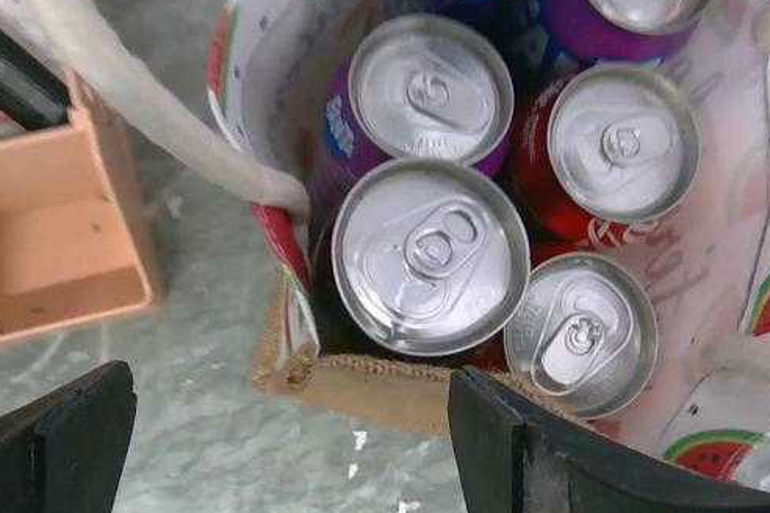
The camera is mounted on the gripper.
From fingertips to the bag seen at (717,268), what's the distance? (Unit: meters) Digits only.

0.158

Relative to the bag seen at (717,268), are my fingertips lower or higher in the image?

lower

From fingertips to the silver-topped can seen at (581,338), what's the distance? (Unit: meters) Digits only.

0.101

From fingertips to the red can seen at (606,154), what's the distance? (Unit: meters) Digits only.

0.128

